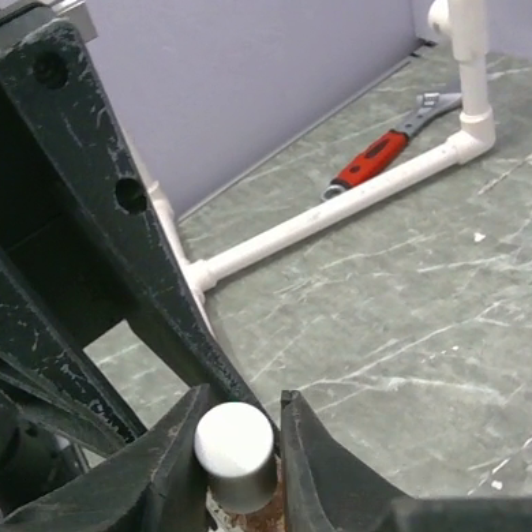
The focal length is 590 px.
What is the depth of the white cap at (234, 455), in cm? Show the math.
True size ≈ 2.3 cm
Edge pixels: (230, 402), (239, 512)
Apparent size = √((239 − 230)² + (512 − 402)²) = 110 px
Distance = focal length × true size ÷ apparent size = 590 × 2.3 ÷ 110 = 12.3 cm
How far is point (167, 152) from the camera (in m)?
0.777
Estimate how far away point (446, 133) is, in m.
0.703
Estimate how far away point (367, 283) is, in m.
0.594
